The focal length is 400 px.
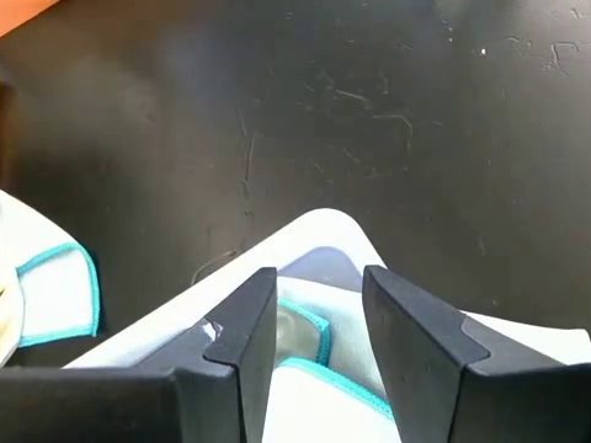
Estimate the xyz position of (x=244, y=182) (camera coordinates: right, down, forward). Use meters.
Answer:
(-0.035, -0.027, 0.280)

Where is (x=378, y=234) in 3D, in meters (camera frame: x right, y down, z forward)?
(0.054, 0.008, 0.262)

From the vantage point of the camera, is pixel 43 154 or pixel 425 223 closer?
pixel 425 223

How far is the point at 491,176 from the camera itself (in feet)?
0.853

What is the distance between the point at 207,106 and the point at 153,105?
0.043 m

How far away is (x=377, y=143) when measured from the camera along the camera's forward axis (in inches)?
10.79

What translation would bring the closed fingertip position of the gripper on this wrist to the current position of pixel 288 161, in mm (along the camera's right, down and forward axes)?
(-15, -60, 170)

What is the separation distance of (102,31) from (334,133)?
0.209 metres

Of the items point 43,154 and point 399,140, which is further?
point 43,154

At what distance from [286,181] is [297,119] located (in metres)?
0.046

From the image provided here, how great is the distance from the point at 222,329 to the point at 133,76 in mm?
294

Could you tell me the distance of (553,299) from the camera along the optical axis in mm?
241

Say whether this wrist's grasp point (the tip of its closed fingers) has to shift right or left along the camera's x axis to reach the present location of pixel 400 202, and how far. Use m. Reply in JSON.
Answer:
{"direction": "right", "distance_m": 0.059}

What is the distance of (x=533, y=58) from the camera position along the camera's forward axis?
27.3cm

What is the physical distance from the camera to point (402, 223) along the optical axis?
0.858 feet

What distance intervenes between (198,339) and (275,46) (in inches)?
10.88

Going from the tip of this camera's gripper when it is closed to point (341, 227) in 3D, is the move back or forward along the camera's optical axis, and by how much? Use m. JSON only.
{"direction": "forward", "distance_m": 0.096}

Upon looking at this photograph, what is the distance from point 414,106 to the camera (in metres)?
0.276

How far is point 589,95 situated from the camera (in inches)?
10.36

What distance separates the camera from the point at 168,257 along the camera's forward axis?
10.87 inches

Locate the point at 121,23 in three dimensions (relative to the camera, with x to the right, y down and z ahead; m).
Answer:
(-0.140, -0.159, 0.320)

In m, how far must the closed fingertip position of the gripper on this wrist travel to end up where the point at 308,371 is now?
0.101

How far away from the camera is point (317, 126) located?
282 mm

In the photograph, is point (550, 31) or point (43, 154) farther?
point (43, 154)

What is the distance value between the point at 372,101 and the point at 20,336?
11.50 inches
